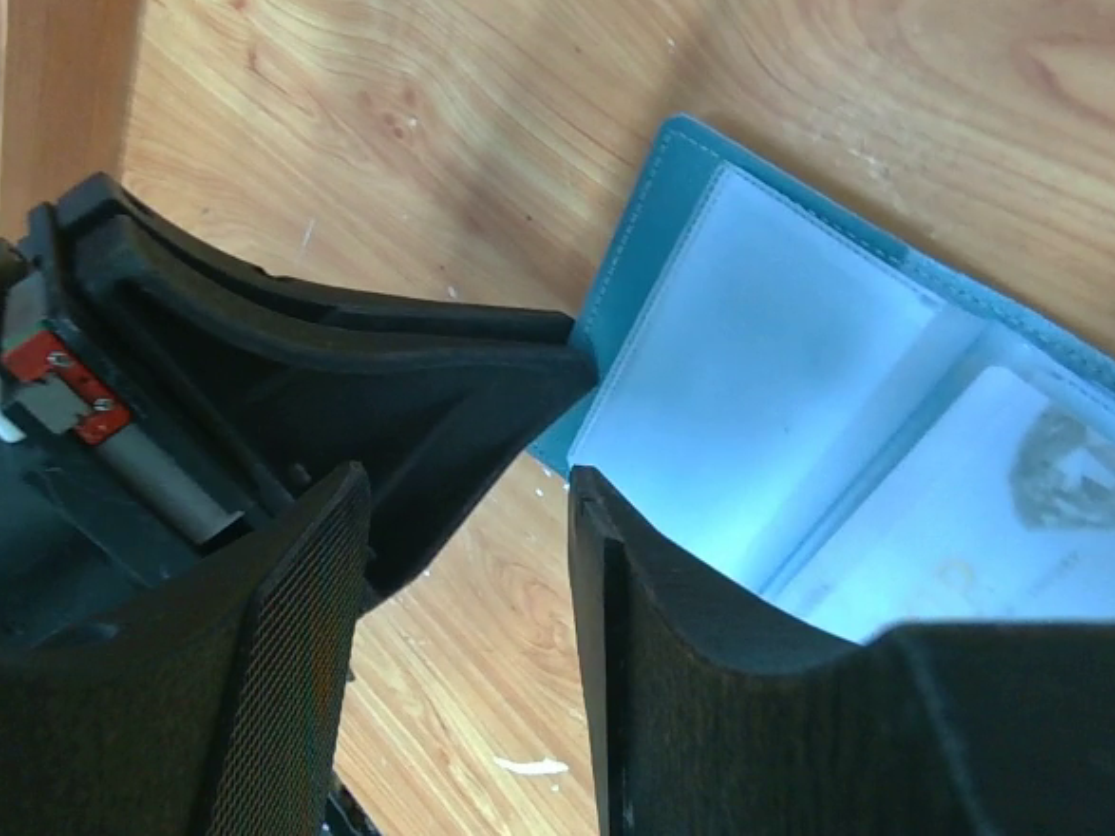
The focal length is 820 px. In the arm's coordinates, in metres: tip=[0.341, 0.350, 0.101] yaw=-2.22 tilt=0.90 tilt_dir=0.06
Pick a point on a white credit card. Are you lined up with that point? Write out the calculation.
White credit card: at (1020, 523)
Going straight down, the gripper lands at: (662, 403)
Offset right in the image ≈ 0.078 m
Offset up in the image ≈ -0.011 m
Image right, in the arm's axes = (cos(yaw), sin(yaw)) = (cos(-2.22), sin(-2.22)) = (-0.605, -0.797)
Image up, in the arm's axes = (-sin(yaw), cos(yaw)) = (0.797, -0.605)
Move = offset right * image right + offset up * image up = 0.078 * (-0.605, -0.797) + (-0.011) * (0.797, -0.605) = (-0.056, -0.056) m
Target = tip + move = (0.341, 0.350) + (-0.056, -0.056) = (0.285, 0.294) m
Length of the move = sqrt((-0.056)^2 + (-0.056)^2) = 0.079 m
Lined up (within 0.02 m)? 0.079 >= 0.02, so no
